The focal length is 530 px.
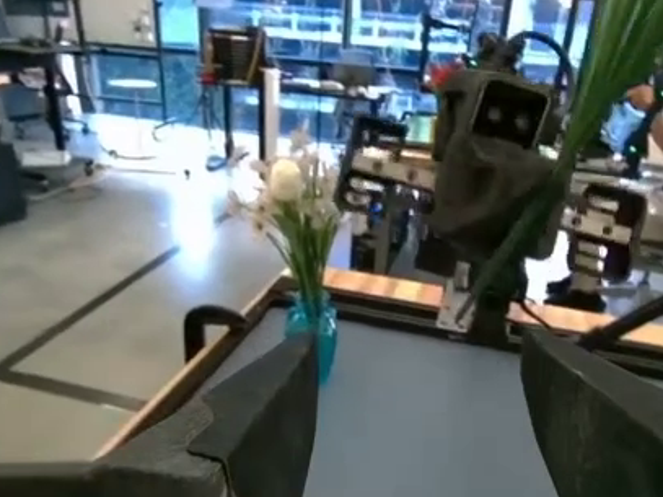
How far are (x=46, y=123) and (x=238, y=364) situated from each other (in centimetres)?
436.6

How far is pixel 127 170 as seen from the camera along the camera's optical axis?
431.2 cm

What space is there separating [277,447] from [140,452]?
2.3 cm

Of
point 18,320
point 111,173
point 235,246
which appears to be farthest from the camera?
point 111,173

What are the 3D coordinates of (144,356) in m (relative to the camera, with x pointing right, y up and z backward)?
(-0.734, -0.425, -2.125)

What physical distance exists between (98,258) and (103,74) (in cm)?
252.6

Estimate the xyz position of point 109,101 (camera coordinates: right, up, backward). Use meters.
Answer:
(-1.928, 1.281, -4.804)

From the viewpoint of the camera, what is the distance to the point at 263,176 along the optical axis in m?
0.586

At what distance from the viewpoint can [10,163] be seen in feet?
10.470

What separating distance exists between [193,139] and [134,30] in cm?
107.0

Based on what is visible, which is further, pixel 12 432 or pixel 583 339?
pixel 12 432

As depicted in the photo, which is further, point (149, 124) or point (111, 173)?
point (149, 124)

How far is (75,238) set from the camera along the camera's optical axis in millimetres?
3108

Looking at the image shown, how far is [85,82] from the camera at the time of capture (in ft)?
15.510

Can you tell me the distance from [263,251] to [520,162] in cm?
287.3

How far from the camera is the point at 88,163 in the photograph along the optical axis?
4052 millimetres

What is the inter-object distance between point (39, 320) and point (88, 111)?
306.2cm

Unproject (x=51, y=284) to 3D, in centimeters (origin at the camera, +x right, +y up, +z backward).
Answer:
(-133.4, -17.4, -261.5)

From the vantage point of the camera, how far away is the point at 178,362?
2.090 m

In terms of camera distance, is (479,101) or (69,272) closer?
(479,101)

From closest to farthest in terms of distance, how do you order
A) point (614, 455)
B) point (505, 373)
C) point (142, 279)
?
point (614, 455) → point (505, 373) → point (142, 279)

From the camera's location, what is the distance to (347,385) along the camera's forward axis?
0.721 meters

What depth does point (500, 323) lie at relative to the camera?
2.671 ft
